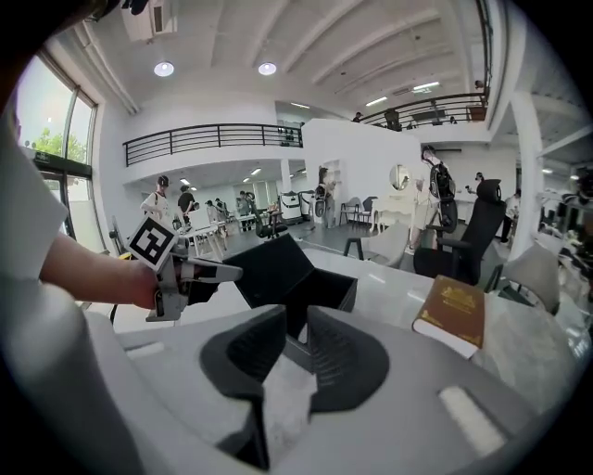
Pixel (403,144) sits 2.29m from the camera.
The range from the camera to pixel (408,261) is 2.04m.
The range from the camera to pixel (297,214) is 4.71m.
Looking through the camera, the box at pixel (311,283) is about 0.37m away.
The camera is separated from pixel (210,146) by 3.53m.
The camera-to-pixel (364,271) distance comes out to 0.50m.
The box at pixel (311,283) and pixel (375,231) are 3.34m apart.
